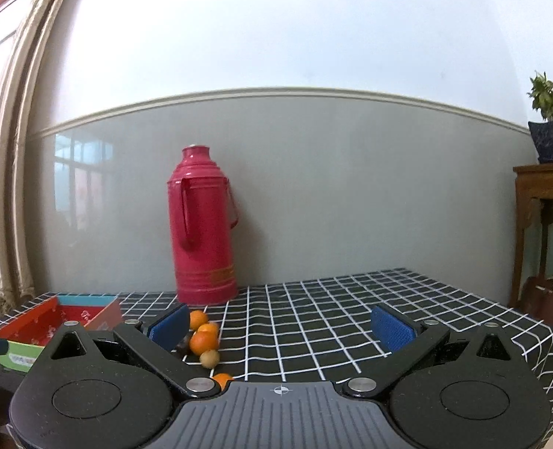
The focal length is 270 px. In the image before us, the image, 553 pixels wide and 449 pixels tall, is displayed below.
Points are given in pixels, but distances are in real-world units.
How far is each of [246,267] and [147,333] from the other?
65.0cm

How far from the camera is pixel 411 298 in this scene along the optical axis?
0.513 m

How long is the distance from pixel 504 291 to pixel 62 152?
1.725 meters

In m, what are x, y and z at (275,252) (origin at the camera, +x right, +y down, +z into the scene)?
(-0.002, 0.076, 0.738)

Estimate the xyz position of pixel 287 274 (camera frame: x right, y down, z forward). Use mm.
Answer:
(29, 135, 741)

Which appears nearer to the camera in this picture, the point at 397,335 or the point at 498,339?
the point at 498,339

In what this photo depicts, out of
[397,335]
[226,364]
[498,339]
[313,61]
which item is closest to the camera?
[498,339]

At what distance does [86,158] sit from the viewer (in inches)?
26.78

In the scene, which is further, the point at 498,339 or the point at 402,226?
the point at 402,226

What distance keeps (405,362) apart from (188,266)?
56.5 centimetres

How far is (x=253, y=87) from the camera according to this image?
72.6 centimetres

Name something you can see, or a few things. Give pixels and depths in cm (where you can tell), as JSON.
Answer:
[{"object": "oranges", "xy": [203, 342], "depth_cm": 34.5}, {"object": "potted plant", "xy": [548, 131]}]

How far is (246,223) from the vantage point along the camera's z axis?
0.729m

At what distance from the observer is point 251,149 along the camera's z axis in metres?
0.729

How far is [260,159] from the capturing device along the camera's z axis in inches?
28.80

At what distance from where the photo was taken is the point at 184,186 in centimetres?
53.5

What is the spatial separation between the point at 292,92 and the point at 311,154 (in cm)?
19.5

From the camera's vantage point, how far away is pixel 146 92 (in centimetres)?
70.6
